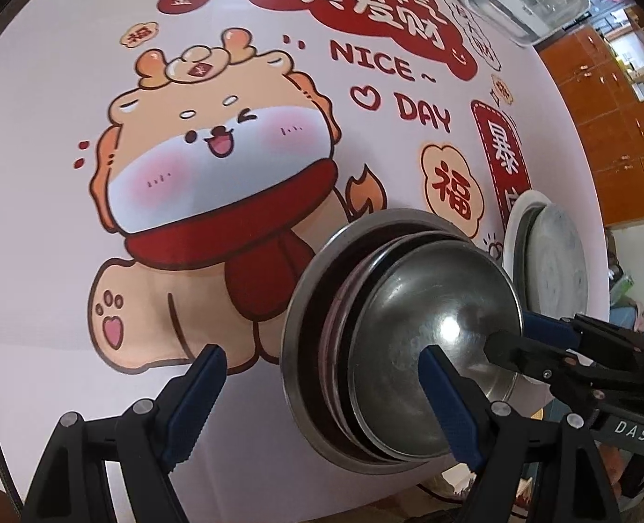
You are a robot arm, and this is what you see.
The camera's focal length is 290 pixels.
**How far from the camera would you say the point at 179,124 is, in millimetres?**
approx. 163mm

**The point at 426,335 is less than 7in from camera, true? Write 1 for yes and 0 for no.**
1

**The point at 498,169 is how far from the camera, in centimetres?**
approx. 27.2cm

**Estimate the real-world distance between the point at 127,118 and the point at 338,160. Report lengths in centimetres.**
approx. 15.9cm

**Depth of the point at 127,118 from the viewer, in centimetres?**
approx. 15.0cm

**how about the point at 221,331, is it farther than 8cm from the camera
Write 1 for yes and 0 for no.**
1

